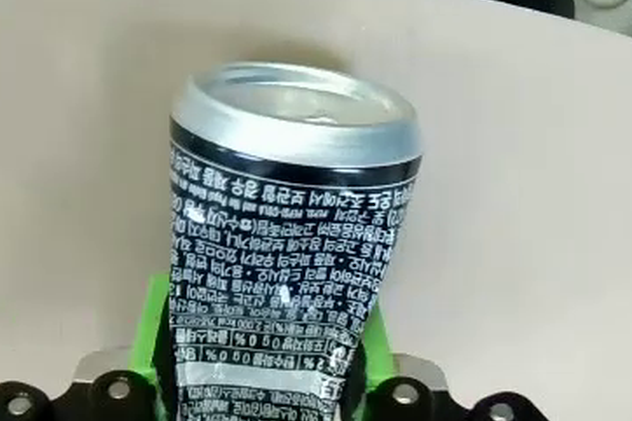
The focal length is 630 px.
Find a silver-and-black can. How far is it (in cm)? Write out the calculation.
Position in the image: (290, 261)
Opposite edges: (169, 293), (375, 300)
Size in pixels = √((375 - 169)² + (300 - 293)²) = 206 px
Physical size ≈ 3.9 cm
Distance from the camera = focal length × physical size / size in pixels = 630 × 3.9 / 206 = 11.9 cm
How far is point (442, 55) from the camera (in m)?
0.13
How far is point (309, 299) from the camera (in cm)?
11.2
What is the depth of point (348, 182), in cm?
10.2
